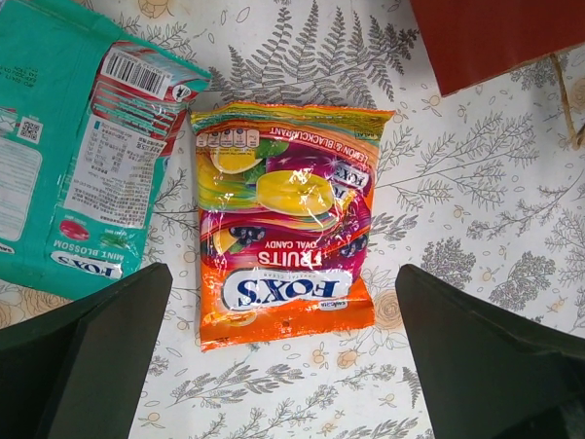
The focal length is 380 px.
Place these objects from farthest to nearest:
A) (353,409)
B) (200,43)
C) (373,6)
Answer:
(353,409)
(373,6)
(200,43)

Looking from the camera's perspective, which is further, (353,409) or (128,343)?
(353,409)

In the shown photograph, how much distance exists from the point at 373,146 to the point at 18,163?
0.722ft

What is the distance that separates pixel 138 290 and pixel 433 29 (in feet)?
0.76

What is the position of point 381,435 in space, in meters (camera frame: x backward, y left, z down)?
(-0.358, -0.085, 0.207)

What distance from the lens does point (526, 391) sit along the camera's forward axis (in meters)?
0.07

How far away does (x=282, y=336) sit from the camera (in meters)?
0.29

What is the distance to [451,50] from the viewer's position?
0.23 metres

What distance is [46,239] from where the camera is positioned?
9.11 inches

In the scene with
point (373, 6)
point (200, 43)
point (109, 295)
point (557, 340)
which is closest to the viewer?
point (557, 340)

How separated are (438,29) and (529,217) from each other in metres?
0.20

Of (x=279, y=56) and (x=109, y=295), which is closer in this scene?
(x=109, y=295)

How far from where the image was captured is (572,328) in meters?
0.39

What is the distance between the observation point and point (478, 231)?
33.3 cm

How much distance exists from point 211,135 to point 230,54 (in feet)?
0.19

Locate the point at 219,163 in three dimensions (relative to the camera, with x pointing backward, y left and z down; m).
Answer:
(-0.245, 0.047, -0.036)

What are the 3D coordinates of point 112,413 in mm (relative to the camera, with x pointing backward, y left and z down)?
(-102, 49, 53)

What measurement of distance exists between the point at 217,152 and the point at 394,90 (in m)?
0.14

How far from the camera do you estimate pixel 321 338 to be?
0.32 metres

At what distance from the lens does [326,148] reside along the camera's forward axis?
9.98 inches

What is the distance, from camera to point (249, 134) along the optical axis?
245mm

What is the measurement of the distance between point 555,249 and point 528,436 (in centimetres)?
35.6

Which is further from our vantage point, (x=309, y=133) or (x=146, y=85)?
(x=309, y=133)
